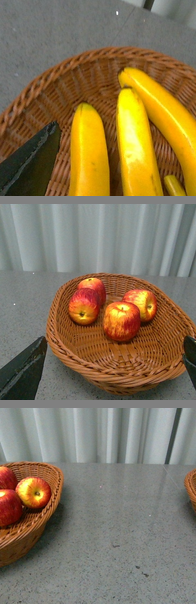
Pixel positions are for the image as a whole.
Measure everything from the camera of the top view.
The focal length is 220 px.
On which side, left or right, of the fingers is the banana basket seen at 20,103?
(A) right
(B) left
B

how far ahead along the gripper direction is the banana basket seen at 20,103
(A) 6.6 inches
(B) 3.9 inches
B

